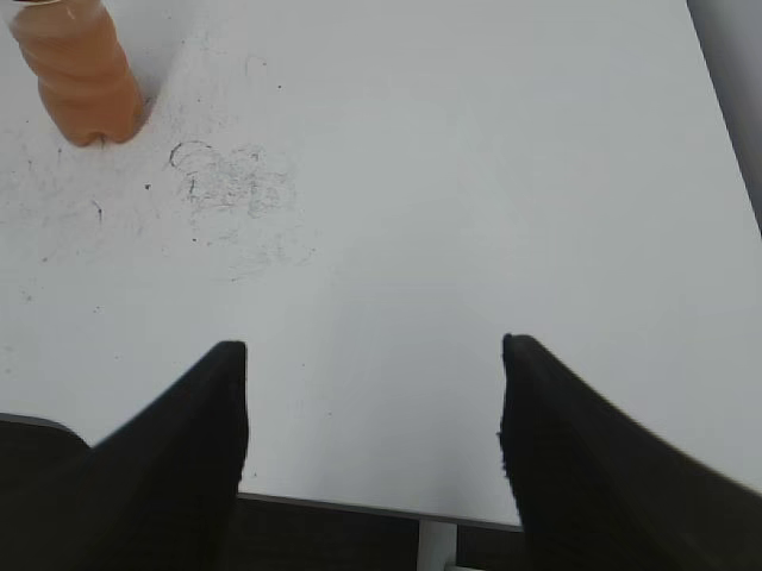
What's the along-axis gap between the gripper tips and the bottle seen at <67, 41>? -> 26.7 centimetres
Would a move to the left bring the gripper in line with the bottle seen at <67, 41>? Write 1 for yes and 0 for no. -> 1
